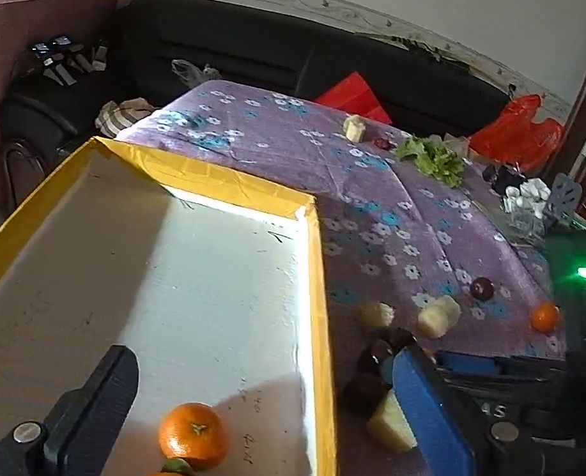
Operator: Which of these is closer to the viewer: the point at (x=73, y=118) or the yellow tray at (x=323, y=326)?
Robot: the yellow tray at (x=323, y=326)
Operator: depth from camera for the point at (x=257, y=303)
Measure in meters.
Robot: 0.296 m
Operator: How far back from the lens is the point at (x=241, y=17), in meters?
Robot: 1.394 m
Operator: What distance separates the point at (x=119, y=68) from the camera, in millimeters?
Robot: 1364 mm
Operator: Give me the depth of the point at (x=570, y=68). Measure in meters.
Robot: 1.500 m
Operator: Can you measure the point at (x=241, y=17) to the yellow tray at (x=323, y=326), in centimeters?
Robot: 150.0 cm
